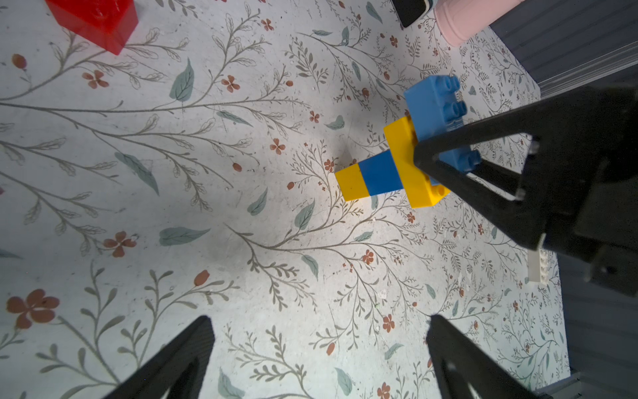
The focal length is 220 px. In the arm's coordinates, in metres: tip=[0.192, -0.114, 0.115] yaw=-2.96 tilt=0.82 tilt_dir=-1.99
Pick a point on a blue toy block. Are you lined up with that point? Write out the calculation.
Blue toy block: pixel (379, 172)
Where the gripper would land if it went straight down: (252, 286)
Gap right in the image ≈ 0.083 m
Gap up in the image ≈ 0.086 m
Image right, in the arm's axes = (cos(yaw), sin(yaw)) = (cos(-2.96), sin(-2.96)) = (-0.984, -0.181)
Image up, in the arm's axes = (-sin(yaw), cos(yaw)) = (0.181, -0.984)
Move = gap right × image right + gap up × image up = 0.083 × (-0.984, -0.181) + 0.086 × (0.181, -0.984) = (-0.066, -0.100) m
Target = tip + move = (0.192, -0.114) + (-0.066, -0.100) = (0.126, -0.214) m
Length of the move = √((-0.066)² + (-0.100)²) = 0.120 m
Lined up (within 0.02 m)? 0.120 ≥ 0.02, so no
